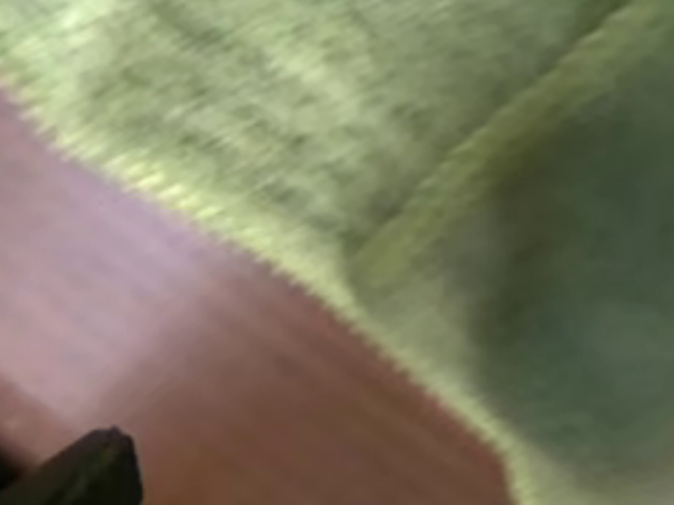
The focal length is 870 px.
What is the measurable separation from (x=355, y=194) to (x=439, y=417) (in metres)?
0.039

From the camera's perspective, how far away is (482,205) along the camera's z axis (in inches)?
4.29

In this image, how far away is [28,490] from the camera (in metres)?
0.083

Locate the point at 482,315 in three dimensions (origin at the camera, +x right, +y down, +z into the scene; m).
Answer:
(0.020, 0.008, 0.117)

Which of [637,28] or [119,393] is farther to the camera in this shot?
[119,393]

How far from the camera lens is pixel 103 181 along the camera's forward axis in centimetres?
12.8

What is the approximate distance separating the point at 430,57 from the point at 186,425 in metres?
0.079

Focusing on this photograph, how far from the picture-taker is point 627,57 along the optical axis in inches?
3.66

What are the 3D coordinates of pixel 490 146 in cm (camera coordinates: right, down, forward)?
(1.9, -1.3, 10.4)

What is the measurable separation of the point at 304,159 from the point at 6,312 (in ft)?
0.217

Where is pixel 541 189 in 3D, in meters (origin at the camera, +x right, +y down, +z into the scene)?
(0.025, -0.008, 0.105)

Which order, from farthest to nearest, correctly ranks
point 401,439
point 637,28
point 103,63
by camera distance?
point 401,439, point 103,63, point 637,28

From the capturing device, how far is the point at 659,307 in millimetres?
107

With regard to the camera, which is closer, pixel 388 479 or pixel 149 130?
pixel 149 130

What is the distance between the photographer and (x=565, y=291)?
0.111 m

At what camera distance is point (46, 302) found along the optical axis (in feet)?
0.479

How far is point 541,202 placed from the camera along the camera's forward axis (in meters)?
0.106

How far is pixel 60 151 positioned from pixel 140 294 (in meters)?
0.025

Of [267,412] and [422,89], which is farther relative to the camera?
[267,412]

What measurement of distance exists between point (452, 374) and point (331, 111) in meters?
0.042

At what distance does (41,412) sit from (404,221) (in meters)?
0.083

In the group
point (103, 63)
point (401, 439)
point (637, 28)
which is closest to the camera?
point (637, 28)

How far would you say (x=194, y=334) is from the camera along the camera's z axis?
0.139m
